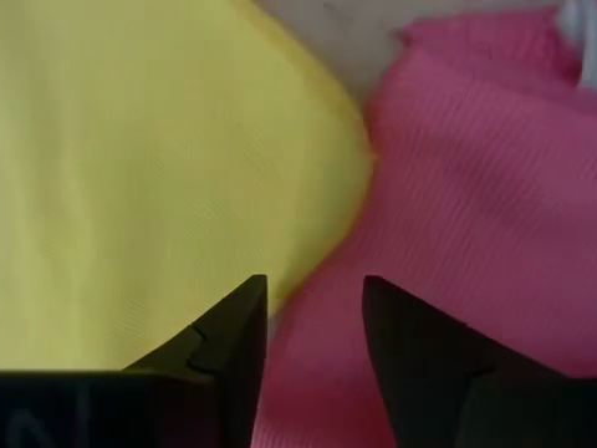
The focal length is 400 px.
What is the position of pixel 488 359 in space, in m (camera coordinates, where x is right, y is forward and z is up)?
(0.030, 0.063, -0.021)

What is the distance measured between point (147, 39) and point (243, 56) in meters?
0.035

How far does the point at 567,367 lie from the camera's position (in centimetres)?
11.1

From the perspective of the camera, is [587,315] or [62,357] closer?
[587,315]

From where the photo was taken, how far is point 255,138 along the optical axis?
4.94 inches

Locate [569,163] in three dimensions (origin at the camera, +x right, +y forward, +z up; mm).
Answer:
(66, 99, 15)

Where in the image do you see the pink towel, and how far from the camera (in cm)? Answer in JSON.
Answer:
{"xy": [509, 213], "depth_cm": 10.6}

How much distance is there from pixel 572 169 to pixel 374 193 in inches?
1.91

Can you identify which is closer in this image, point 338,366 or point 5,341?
point 338,366

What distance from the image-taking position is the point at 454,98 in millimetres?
104

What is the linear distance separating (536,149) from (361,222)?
0.048m

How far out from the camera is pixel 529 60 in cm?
10.1

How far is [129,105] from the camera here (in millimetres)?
137

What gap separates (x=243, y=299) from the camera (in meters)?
0.085

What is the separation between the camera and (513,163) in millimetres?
102

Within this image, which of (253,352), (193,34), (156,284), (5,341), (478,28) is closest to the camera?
(253,352)

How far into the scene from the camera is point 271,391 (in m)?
0.134

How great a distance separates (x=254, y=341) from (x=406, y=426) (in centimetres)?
3.5
